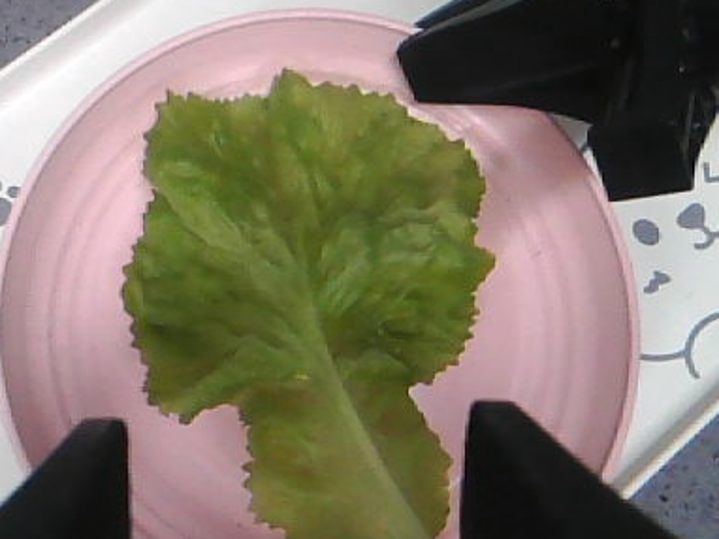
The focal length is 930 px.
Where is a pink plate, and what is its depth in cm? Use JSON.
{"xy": [552, 347], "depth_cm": 31.7}
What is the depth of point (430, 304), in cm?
25.3
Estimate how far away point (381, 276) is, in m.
0.251
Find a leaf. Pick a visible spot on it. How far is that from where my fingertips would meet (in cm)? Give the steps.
Where the fingertips would meet: at (292, 470), depth ~ 12.0 cm
Leaf: at (305, 268), depth ~ 25.0 cm
Forward = object depth - fingertip depth = 25.0 - 12.0 = 13.0 cm
Right of the fingertips ~ 0.4 cm
Down from the fingertips ~ -2.2 cm
Straight-line distance = sqrt(forward**2 + right**2 + down**2) = sqrt(13.0**2 + 0.4**2 + (-2.2)**2) = 13.2 cm
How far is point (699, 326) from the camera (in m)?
0.335
